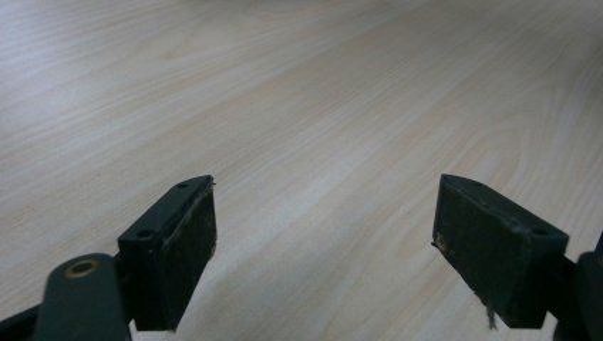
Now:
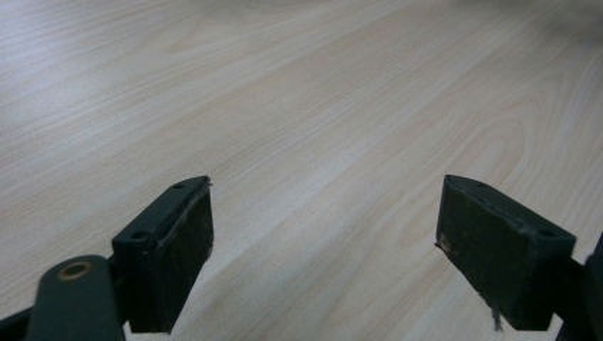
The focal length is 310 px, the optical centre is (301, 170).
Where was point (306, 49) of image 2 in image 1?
[303, 56]
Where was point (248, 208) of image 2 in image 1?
[244, 219]
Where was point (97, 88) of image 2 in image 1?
[90, 96]
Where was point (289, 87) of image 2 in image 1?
[286, 95]
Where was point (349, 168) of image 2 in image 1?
[346, 178]
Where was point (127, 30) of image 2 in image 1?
[122, 36]
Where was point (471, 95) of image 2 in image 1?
[467, 105]
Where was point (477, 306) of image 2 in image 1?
[475, 319]
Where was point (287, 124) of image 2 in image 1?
[284, 133]
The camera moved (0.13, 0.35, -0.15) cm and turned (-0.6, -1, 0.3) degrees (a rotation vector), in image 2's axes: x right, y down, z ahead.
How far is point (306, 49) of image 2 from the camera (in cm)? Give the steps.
Same point in image 1: (303, 56)
Lens distortion: small
With the camera's turn undone = (303, 56) rotated by (0.6, 1, -0.3) degrees = (308, 52)
Parallax in y = 52 − 49 = 3 px, too small to triangulate
Estimated depth ≈ 21.3 cm
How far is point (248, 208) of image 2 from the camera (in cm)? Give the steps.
Same point in image 1: (244, 219)
Lens distortion: small
With the camera's turn undone = (244, 219) rotated by (0.6, 1, -0.3) degrees = (250, 216)
Parallax in y = 216 − 208 = 8 px, too small to triangulate
Estimated depth ≈ 14.0 cm
